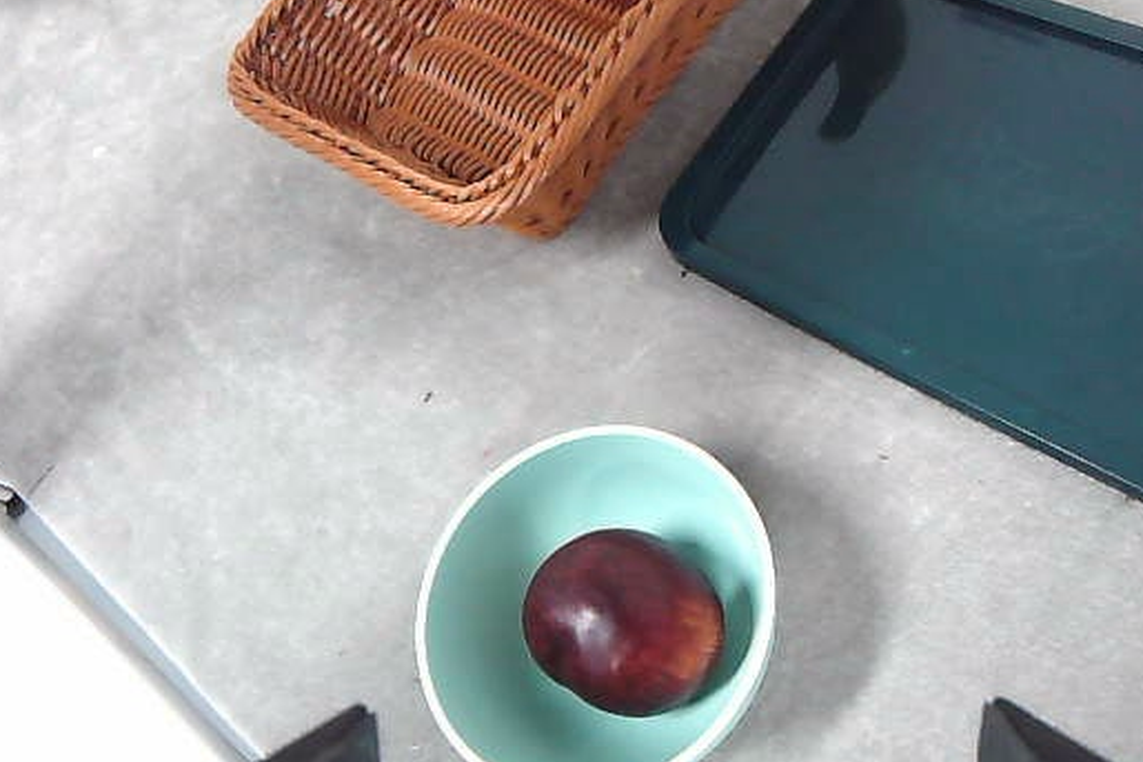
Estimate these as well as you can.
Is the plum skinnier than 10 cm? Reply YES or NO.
YES.
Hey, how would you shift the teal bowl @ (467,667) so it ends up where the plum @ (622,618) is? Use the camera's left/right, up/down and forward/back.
Right 5.4 cm, up 2.0 cm, back 3.3 cm.
